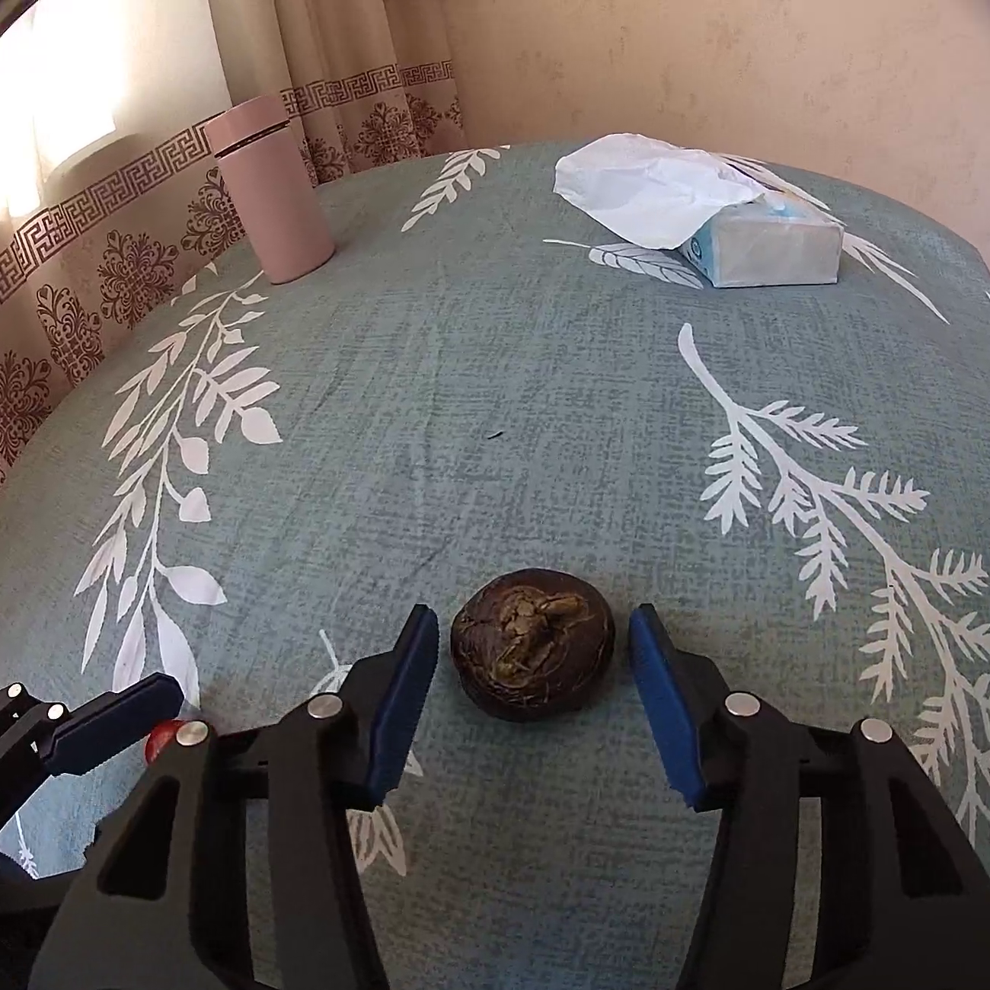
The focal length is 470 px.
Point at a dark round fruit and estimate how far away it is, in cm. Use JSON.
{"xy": [532, 640], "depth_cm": 10.5}
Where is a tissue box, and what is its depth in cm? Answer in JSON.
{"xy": [764, 242], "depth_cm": 19.7}
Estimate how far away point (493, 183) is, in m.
0.34
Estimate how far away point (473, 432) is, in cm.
17.9
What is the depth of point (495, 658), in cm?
10.6
